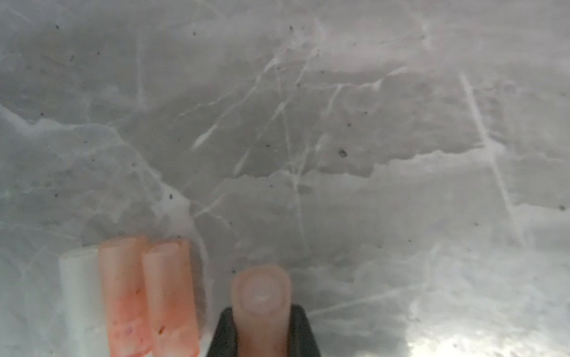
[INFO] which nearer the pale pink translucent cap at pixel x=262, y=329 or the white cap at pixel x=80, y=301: the pale pink translucent cap
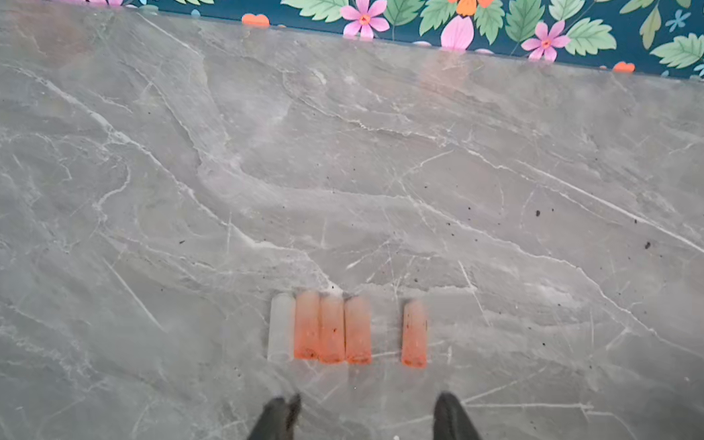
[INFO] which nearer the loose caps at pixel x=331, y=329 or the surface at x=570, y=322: the loose caps at pixel x=331, y=329
